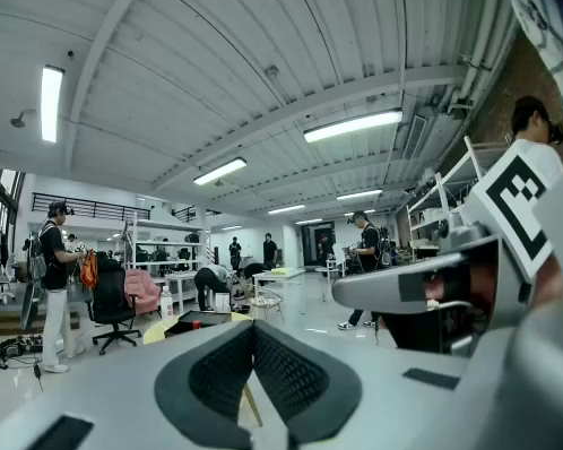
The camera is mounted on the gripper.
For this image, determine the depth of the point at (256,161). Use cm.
The range from the camera to the point at (256,161) is 320.3 centimetres.

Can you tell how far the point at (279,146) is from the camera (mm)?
The camera is separated from the point at (279,146) by 2835 millimetres.

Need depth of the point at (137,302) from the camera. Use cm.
From the viewpoint of this photo, the point at (137,302) is 191.3 centimetres away.

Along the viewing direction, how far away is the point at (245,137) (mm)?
The point at (245,137) has a depth from the camera of 2193 millimetres.

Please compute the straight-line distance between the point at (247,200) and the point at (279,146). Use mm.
In the real scene, the point at (247,200) and the point at (279,146) are separated by 2429 millimetres, point to point.

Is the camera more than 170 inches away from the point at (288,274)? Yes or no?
no

